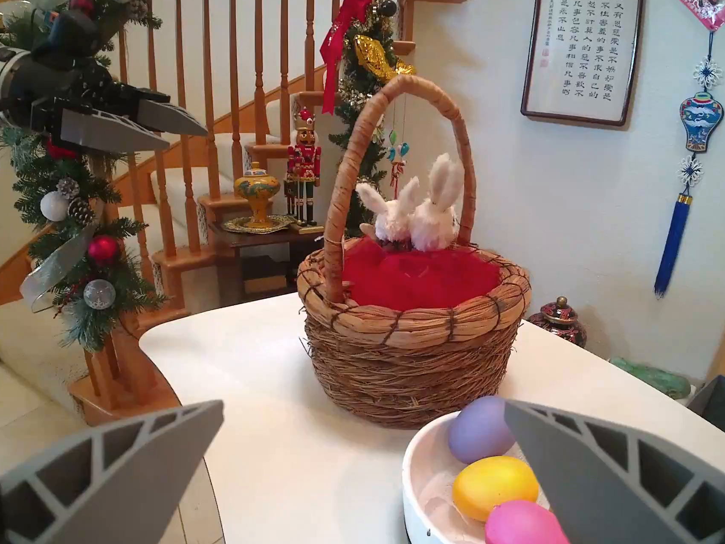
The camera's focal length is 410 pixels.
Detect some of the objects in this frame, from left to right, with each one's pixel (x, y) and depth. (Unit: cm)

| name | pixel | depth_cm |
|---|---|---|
| red nutcracker figurine | [303, 174] | 127.3 |
| brown wicker basket | [386, 367] | 33.0 |
| white bunny plush | [392, 224] | 46.7 |
| white bunny plush | [433, 227] | 45.1 |
| purple egg | [479, 431] | 27.3 |
| yellow egg | [486, 483] | 25.0 |
| blue tassel hanging ornament | [700, 113] | 109.6 |

